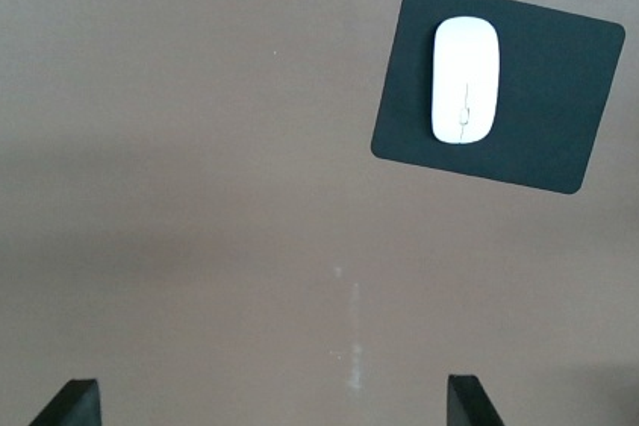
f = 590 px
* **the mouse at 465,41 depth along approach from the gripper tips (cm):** 36.3
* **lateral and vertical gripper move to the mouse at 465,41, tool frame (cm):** right by 14.3 and up by 14.0
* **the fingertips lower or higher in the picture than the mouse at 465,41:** lower
